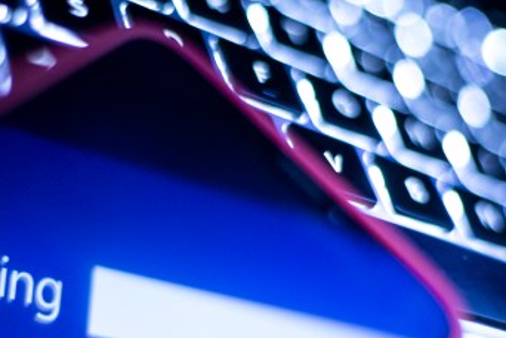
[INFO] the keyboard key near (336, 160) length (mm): 15
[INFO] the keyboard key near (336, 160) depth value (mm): 193
